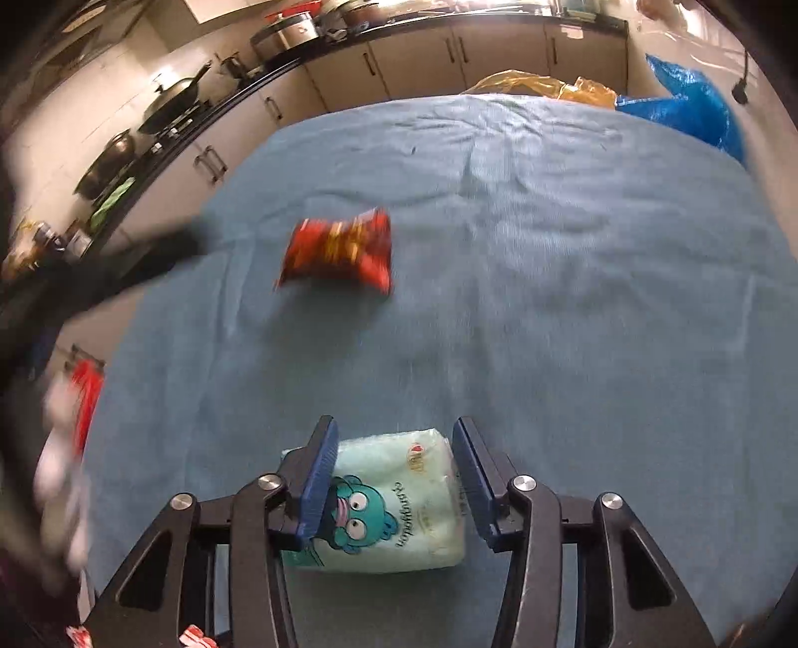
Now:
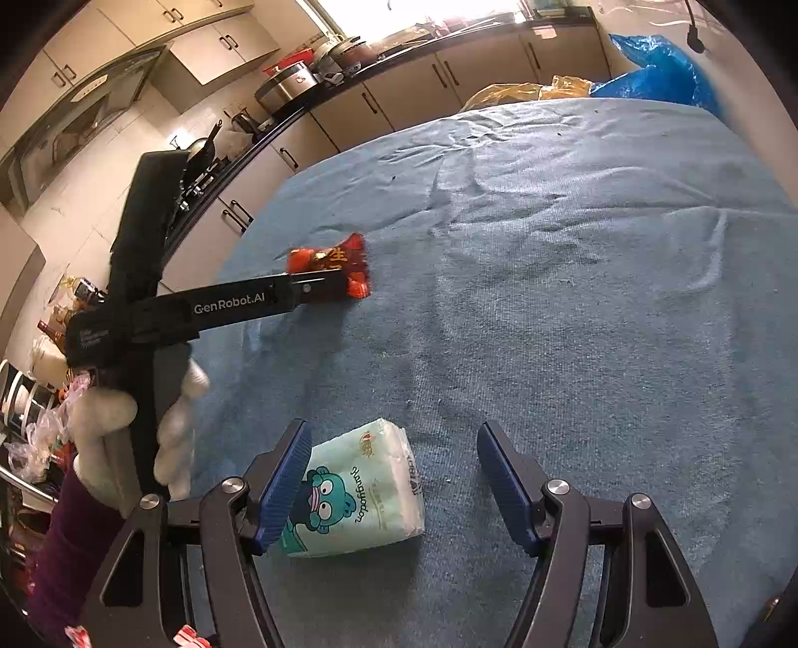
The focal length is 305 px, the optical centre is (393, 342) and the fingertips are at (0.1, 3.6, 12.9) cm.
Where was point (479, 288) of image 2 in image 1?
[529, 311]
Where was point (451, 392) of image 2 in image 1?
[496, 432]
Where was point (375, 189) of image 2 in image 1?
[390, 159]
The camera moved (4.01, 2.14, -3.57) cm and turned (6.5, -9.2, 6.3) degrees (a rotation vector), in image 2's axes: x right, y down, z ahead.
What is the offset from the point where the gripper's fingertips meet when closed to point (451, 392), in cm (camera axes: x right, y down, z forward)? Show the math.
In image 1: (496, 432)
Lens distortion: small
Corrected for the turn = (496, 432) rotated by (-6.5, 9.2, -6.3) degrees = (573, 463)
Disparity in x = 573 - 451 = 122 px
Pixels from centre = 573 - 393 = 180 px
Depth = (focal length * move right - pixels from centre * move ahead) / disparity = (305 * 4.01 - 180 * (-3.57)) / 122 = (1223.05 - (-642.6)) / 122 = 1865.65 / 122 = 15.3 cm
Right of the camera = (x - centre x) * depth / focal length = (451 - 393) * 15.3 / 305 = 2.9 cm
Down from the camera = (y - centre y) * depth / focal length = (392 - 342) * 15.3 / 305 = 2.5 cm
From the fingertips = (right, down, depth) - fingertips = (2.9, 2.5, 15.3) - (0.1, 3.6, 12.9) = (2.8, -1.1, 2.4) cm
Between the fingers? no
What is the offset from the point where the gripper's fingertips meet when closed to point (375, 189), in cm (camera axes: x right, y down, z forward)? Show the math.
In image 1: (390, 159)
Lens distortion: significant, but it mostly cancels in the depth
Corrected for the turn = (390, 159) rotated by (-6.5, 9.2, -6.3) degrees = (421, 201)
Disparity in x = 421 - 375 = 46 px
Pixels from centre = 421 - 393 = 28 px
Depth = (focal length * move right - pixels from centre * move ahead) / disparity = (305 * 4.01 - 28 * (-3.57)) / 46 = (1223.05 - (-99.96)) / 46 = 1323.01 / 46 = 28.8 cm
Right of the camera: about -1.9 cm
Down from the camera: about -15.9 cm
From the fingertips = (right, down, depth) - fingertips = (-1.9, -15.9, 28.8) - (0.1, 3.6, 12.9) = (-2.0, -19.5, 15.9) cm
Between the fingers? no
